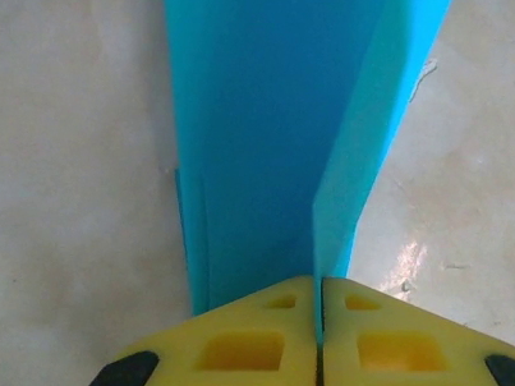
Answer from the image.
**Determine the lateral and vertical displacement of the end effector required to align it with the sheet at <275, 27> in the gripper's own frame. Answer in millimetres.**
9 millimetres to the left and 45 millimetres up

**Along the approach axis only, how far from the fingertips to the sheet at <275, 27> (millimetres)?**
About 27 millimetres

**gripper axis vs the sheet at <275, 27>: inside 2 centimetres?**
No

